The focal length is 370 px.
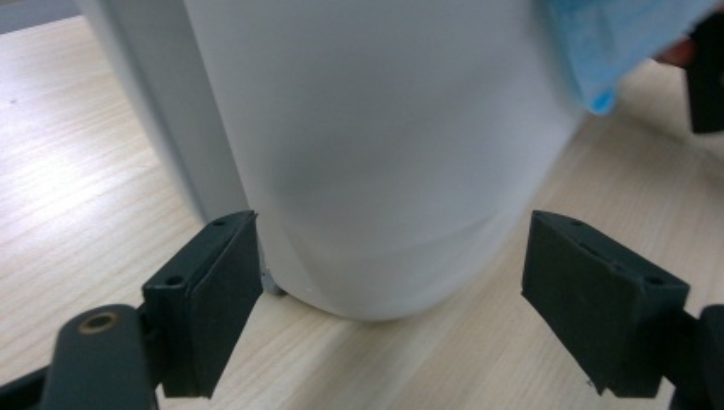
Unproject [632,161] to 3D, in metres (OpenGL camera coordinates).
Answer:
(0.170, 0.028, -0.231)

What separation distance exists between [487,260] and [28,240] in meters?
0.215

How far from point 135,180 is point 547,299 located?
0.203 meters

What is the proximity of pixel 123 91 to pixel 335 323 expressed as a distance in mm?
223

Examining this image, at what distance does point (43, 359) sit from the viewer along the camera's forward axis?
137mm

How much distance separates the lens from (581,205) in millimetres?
203

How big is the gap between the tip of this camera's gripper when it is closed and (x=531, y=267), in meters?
0.040

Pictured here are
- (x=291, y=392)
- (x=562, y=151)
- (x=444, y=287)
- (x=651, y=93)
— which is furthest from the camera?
(x=651, y=93)

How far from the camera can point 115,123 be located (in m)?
0.230

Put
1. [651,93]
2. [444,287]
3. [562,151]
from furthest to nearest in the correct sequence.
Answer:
[651,93], [562,151], [444,287]

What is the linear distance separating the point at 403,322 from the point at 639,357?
97mm

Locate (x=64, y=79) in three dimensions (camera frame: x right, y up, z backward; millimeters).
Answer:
(-211, 89, -260)

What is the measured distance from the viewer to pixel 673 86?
0.975ft

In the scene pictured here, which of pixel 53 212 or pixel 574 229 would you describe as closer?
pixel 574 229

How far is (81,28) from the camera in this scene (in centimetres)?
31.4

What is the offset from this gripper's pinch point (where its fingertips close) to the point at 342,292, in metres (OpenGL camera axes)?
(-0.018, -0.029, -0.040)

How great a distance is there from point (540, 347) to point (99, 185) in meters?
0.227

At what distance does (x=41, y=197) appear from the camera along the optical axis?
0.188 m

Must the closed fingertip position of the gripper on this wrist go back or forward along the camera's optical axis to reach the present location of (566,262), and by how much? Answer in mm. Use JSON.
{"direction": "back", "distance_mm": 32}

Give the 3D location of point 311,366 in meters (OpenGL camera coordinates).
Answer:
(-0.019, -0.061, -0.141)

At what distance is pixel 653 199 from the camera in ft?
0.686

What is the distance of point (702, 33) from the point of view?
0.653 feet

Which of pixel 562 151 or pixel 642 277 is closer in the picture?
pixel 642 277

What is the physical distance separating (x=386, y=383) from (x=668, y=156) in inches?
9.20

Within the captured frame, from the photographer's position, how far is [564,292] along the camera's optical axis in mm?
82

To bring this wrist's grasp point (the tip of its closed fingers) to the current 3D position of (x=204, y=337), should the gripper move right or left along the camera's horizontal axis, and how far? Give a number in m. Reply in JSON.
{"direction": "left", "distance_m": 0.039}

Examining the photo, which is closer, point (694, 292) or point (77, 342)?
point (77, 342)
